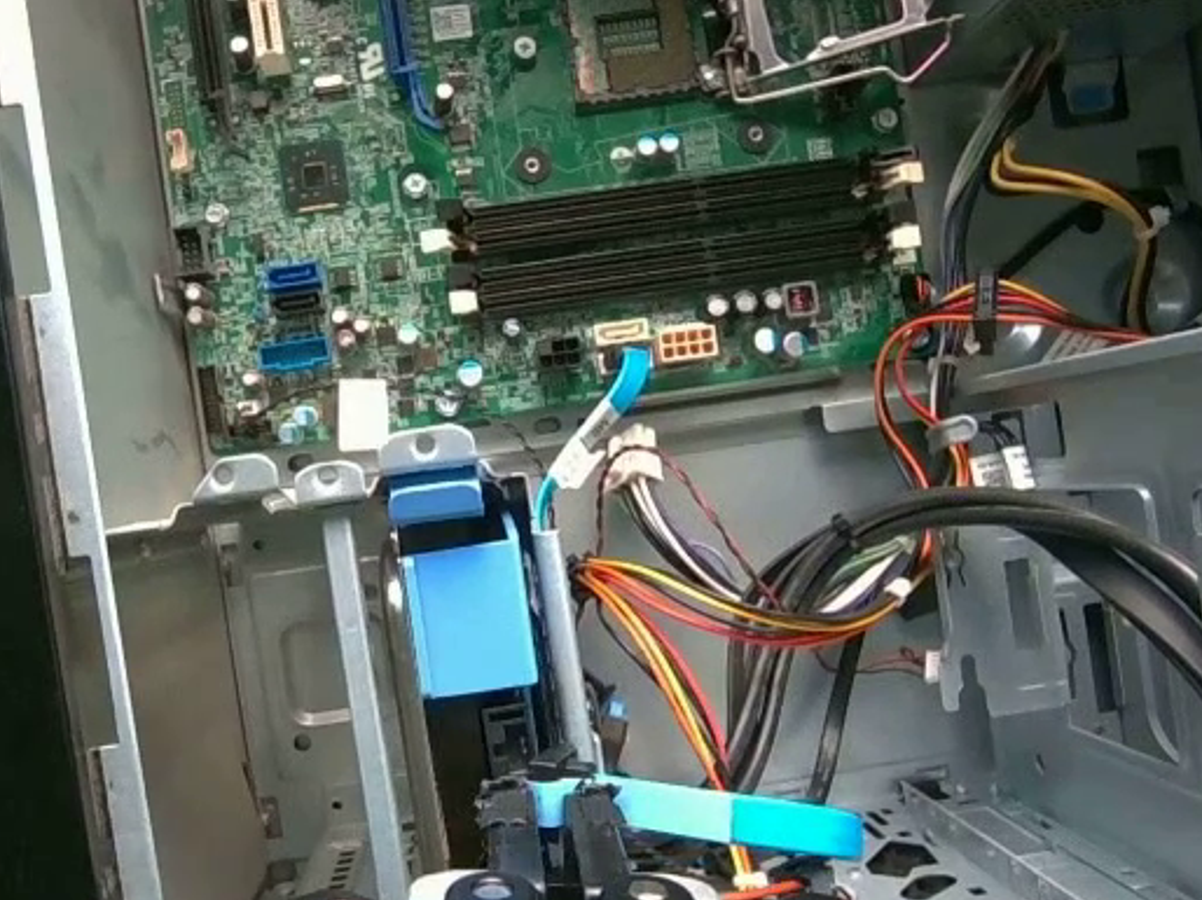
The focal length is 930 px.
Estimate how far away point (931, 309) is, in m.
0.28
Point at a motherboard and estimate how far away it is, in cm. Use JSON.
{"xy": [468, 167], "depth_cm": 30.3}
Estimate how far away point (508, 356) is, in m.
0.30
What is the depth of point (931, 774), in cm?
32.1
